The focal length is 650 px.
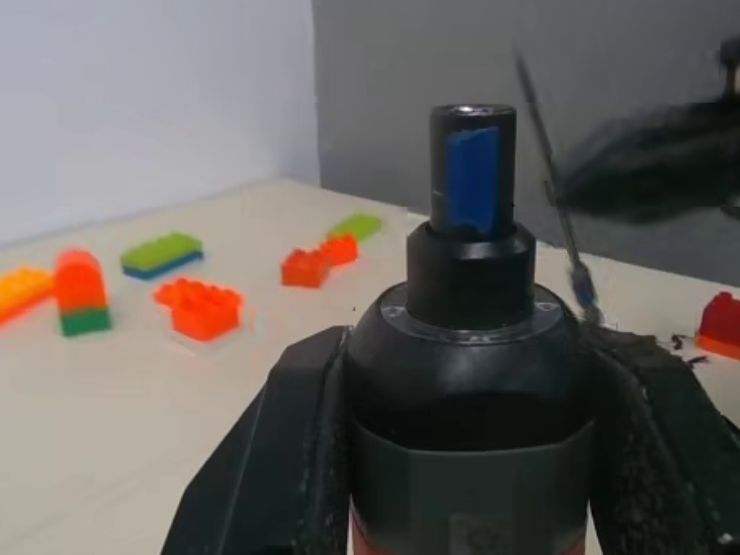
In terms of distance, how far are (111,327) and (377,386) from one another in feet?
1.39

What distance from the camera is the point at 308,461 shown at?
0.07 metres

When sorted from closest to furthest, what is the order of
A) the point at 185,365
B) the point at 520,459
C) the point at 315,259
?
1. the point at 520,459
2. the point at 185,365
3. the point at 315,259

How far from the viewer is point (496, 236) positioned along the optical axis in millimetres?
78

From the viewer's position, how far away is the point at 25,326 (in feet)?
1.52

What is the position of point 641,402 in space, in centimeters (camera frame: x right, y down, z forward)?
(3.0, 1.4, 6.9)

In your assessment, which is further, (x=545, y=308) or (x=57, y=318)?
(x=57, y=318)

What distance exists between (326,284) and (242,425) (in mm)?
454

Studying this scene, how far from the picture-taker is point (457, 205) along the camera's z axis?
77mm

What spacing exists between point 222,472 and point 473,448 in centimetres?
2.8

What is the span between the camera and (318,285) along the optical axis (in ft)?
1.70

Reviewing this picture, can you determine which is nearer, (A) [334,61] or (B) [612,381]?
(B) [612,381]

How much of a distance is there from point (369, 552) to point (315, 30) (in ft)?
2.85

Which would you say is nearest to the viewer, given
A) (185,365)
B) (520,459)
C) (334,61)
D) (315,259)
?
(520,459)

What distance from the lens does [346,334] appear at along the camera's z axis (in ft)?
0.31

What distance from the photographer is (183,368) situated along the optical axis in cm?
40.6

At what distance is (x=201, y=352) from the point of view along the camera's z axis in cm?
42.5

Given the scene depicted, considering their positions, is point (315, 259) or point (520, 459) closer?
point (520, 459)

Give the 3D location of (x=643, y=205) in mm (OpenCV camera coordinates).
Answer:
(75, -20, 173)

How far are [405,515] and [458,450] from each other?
12mm

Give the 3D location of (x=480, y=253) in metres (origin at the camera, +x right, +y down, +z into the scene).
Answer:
(0.013, -0.003, 0.076)

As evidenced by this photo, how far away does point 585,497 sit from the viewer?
0.08 meters
